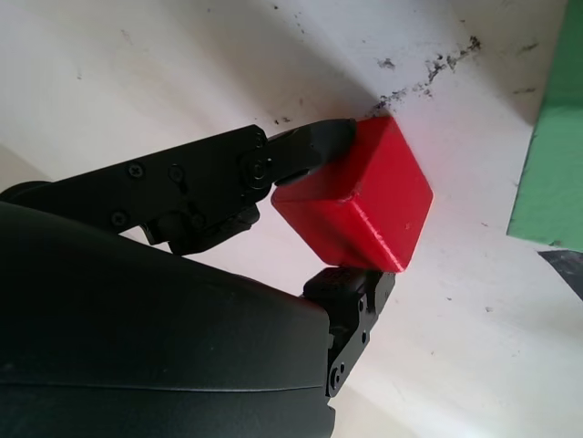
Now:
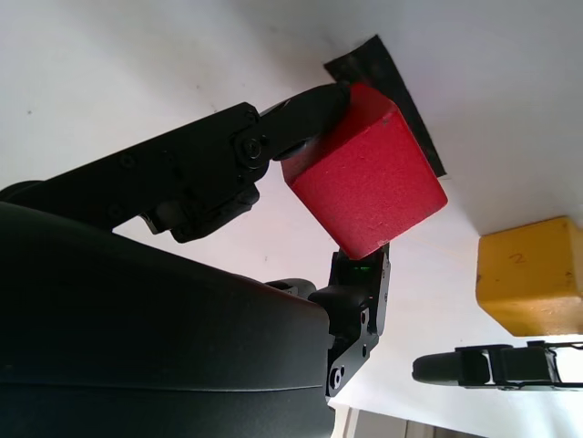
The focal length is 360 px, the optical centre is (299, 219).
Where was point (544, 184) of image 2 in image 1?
out of view
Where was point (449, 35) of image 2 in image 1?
out of view
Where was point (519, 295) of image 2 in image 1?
out of view
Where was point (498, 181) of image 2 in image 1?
out of view
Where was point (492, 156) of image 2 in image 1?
out of view
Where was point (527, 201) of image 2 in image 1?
out of view
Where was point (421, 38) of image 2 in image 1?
out of view
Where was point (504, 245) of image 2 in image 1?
out of view
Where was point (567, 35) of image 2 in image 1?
out of view
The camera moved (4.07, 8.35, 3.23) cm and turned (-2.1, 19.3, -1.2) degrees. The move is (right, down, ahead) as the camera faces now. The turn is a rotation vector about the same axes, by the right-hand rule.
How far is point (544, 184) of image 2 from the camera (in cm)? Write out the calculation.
Same point in image 1: out of view, so can't triangulate
Depth by eye ≈ 17.8 cm
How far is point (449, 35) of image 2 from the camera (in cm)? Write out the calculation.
Same point in image 1: out of view, so can't triangulate
Depth by eye ≈ 14.1 cm
